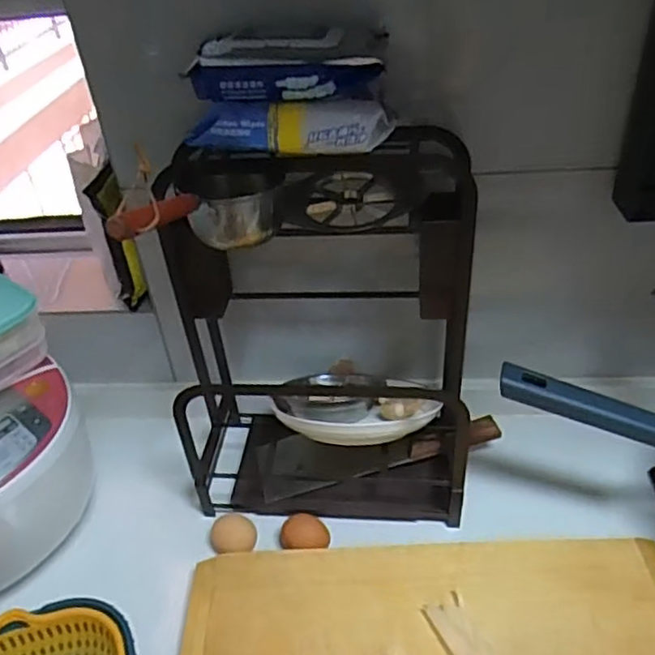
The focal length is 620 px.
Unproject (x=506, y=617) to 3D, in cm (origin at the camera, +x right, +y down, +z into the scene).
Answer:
(17.1, 27.7, 58.9)

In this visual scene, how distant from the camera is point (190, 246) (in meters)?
0.62

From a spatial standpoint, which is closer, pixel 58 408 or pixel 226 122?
pixel 226 122

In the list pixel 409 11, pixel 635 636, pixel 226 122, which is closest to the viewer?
pixel 226 122

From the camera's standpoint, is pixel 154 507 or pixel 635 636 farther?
pixel 154 507

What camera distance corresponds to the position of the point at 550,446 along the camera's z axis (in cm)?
79.3

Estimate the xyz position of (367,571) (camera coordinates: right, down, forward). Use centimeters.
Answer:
(4.1, 25.1, 63.3)

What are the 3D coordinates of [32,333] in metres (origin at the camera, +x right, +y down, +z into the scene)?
(-0.296, 0.006, 0.619)

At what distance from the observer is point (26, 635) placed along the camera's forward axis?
57.2 centimetres

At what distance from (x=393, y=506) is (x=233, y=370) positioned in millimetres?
288

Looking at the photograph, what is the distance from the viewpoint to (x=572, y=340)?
98.1cm

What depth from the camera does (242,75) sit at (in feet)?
1.65

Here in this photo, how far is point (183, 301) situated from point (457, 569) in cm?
39.5

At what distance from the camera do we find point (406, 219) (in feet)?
1.93

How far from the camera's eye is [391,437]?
674mm

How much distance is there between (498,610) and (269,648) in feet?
0.73

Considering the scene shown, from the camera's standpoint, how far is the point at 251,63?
499mm

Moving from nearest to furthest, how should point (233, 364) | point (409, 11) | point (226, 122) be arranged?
point (226, 122)
point (233, 364)
point (409, 11)

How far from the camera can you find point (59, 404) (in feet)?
2.01

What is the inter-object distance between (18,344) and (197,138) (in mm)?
272

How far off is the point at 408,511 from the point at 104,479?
36.0 cm

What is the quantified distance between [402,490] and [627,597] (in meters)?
0.25

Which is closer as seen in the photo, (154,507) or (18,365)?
(18,365)
